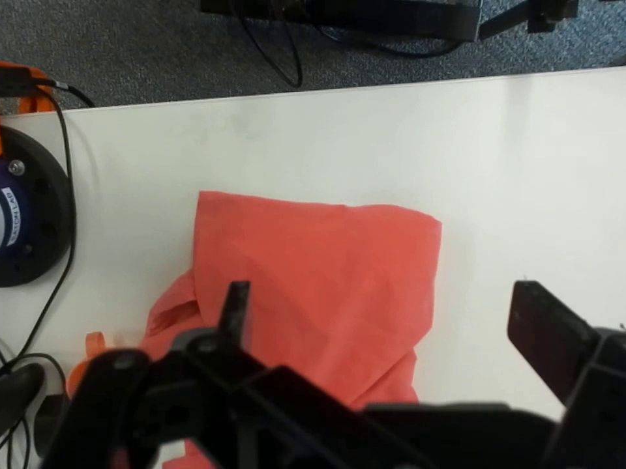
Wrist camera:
The distance from the camera to the spot at pixel (x=327, y=66) exceeds that to the spot at pixel (x=227, y=316) by 105.1 centimeters.
From where the picture was taken, the spot at pixel (x=295, y=296) is about 45.0 centimeters away.
Out of the spot at pixel (x=510, y=42) and the spot at pixel (x=65, y=135), the one further from the camera is the spot at pixel (x=510, y=42).
distance from the spot at pixel (x=295, y=296) to the spot at pixel (x=510, y=42) is roughly 102.6 centimeters
The spot at pixel (x=65, y=135) lies at a distance from the spot at pixel (x=227, y=316) of about 38.5 centimeters.
From the viewpoint of this photo, the spot at pixel (x=26, y=290) is 47.2 centimeters away.
The estimated depth of the spot at pixel (x=10, y=311) from the camera is 47.6 centimeters.
The spot at pixel (x=10, y=311) lies at a distance from the spot at pixel (x=26, y=290) of about 3.0 centimeters.
